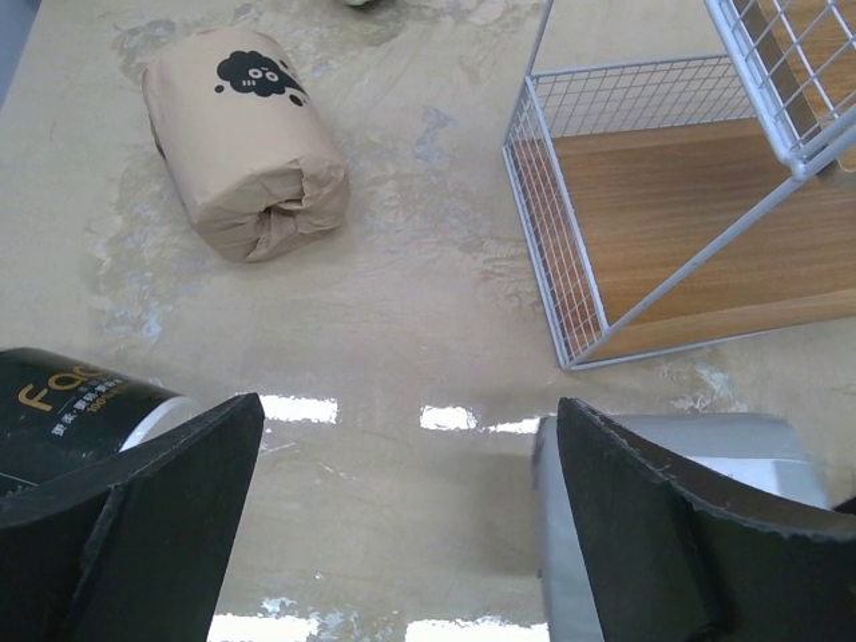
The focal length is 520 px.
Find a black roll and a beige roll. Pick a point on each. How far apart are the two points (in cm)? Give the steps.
Black roll: at (67, 416), depth: about 25.3 cm
Beige roll: at (248, 149), depth: about 30.6 cm
Gap in the image plane: about 16.5 cm
Depth gap = 30.6 - 25.3 = 5.3 cm
Total distance = sqrt(gap in the image plane^2 + depth gap^2) = sqrt(16.5^2 + 5.3^2) = 17.3 cm
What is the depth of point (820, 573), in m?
0.051
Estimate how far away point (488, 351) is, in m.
0.381
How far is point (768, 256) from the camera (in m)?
0.411
